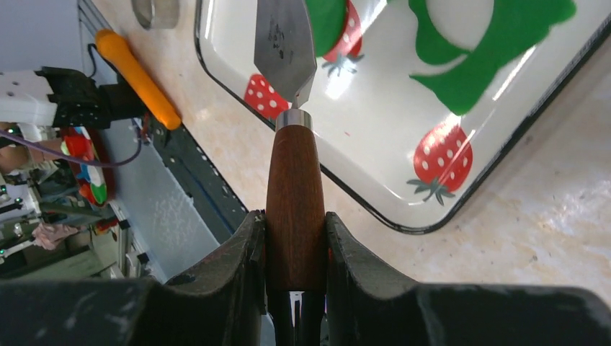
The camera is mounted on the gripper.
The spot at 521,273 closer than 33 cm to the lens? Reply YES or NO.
YES

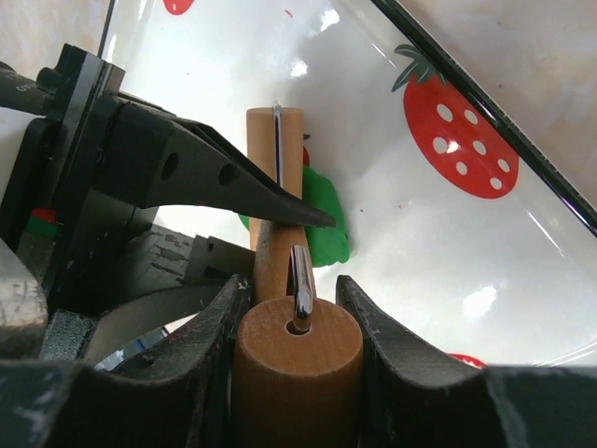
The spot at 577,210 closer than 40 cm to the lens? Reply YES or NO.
YES

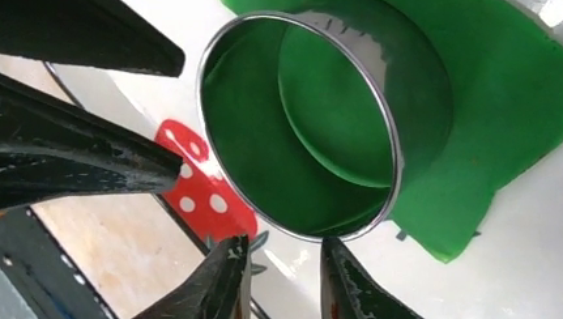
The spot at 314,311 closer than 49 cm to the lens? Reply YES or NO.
YES

